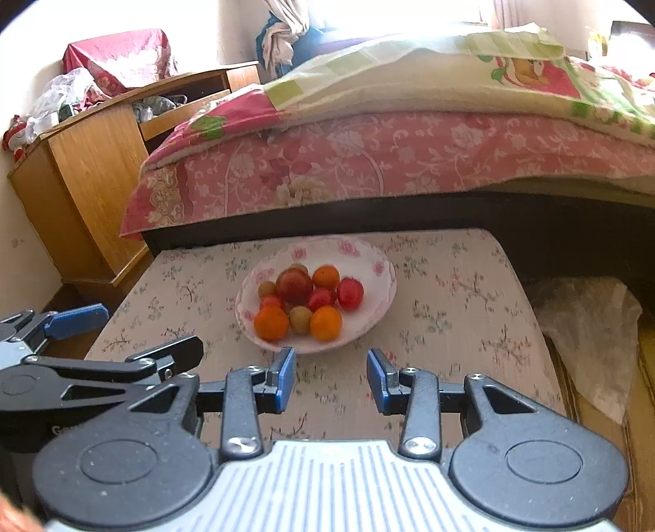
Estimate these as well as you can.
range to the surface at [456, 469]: 4.8 centimeters
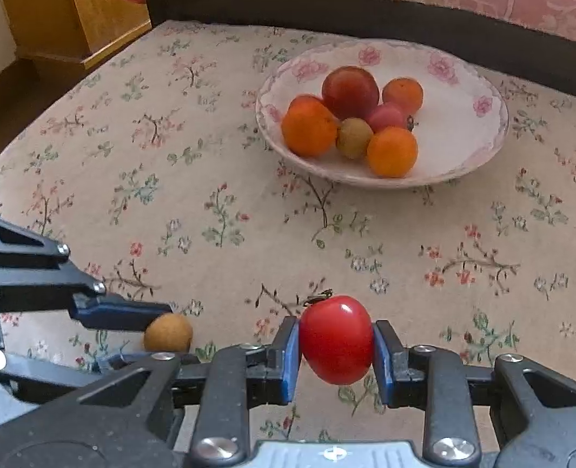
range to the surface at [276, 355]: 10.6 centimeters
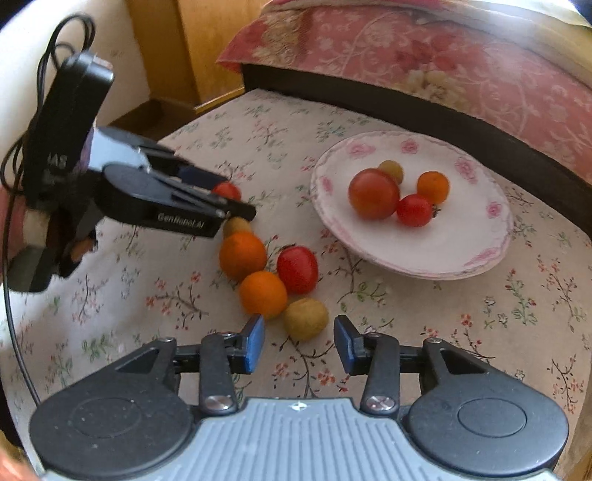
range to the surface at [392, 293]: 19.6 centimeters
